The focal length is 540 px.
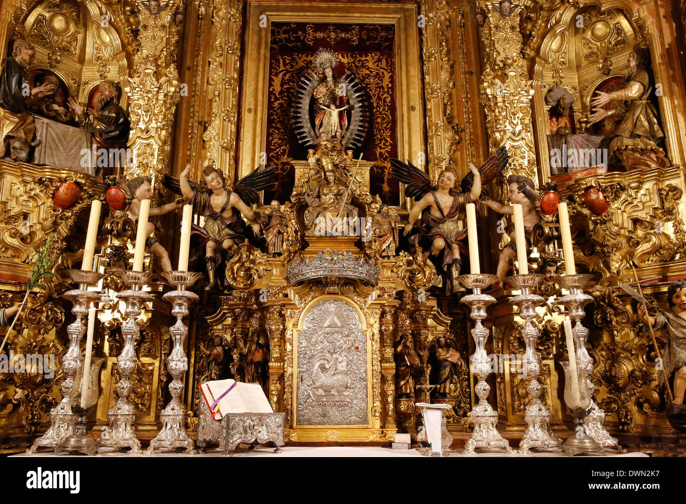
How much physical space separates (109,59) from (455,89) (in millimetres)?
5033

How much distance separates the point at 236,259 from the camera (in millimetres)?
5516

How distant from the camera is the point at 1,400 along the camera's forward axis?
5.29 metres

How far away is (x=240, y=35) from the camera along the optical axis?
8.48 meters

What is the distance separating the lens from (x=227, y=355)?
216 inches

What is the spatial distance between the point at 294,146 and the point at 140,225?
448cm

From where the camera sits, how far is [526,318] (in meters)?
3.66

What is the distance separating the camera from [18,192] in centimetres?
609

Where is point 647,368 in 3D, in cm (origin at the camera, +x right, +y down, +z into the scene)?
(308, 118, 542)

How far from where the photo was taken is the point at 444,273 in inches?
244

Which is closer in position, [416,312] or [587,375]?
[587,375]

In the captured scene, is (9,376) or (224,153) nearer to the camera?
(9,376)

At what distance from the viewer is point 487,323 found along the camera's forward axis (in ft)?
19.3

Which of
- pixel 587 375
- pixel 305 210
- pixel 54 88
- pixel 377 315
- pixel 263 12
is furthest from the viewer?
pixel 263 12

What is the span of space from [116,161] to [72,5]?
2.57 m

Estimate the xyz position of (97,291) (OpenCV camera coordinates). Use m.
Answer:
(-2.62, 0.42, 5.72)

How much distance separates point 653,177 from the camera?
6.16 metres

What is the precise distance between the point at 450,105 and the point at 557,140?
1629 millimetres

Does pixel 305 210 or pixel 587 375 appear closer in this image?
pixel 587 375

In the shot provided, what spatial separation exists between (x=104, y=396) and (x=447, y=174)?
452 centimetres

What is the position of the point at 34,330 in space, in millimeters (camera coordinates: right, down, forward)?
(-3243, 824, 5629)

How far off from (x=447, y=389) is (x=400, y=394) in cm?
84

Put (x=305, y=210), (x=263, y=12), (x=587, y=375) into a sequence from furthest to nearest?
(x=263, y=12) > (x=305, y=210) > (x=587, y=375)
